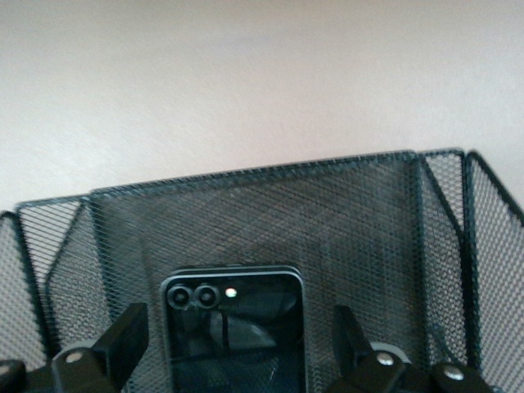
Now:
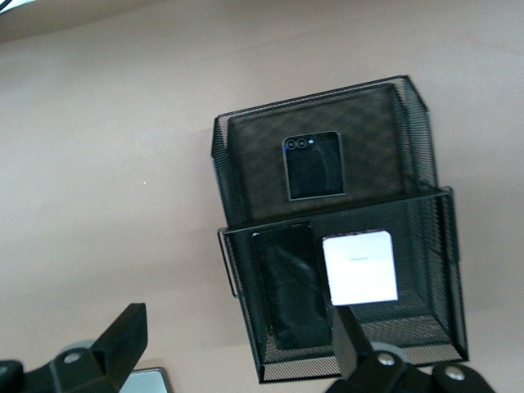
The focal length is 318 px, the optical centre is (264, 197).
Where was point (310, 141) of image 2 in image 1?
[230, 291]
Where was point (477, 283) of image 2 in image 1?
out of view
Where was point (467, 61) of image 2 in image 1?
out of view
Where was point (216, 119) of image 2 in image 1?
[4, 212]
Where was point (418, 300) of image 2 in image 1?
out of view
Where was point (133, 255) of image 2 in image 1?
out of view
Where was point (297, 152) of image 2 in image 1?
[196, 316]
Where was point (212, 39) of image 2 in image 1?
[62, 30]
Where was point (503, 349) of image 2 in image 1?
out of view
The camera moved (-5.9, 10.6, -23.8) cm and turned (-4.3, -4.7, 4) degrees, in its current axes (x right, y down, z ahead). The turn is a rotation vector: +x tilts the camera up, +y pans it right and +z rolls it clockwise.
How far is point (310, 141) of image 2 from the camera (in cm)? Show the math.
Same point in image 1: (230, 291)
Lens distortion: small
With the camera's turn undone = (230, 291) rotated by (4.3, 4.7, -4) degrees = (262, 266)
Disparity in y = 266 - 141 = 125 px
Pixels from centre = 266 - 197 = 69 px
Depth = (focal length × move down - pixels from centre × move ahead) / disparity = (318 × 10.6 - 69 × (-23.8)) / 125 = (3370.8 - (-1642.2)) / 125 = 5013 / 125 = 40.1 cm
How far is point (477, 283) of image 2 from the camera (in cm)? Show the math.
Same point in image 1: out of view, so can't triangulate
Depth ≈ 48.4 cm
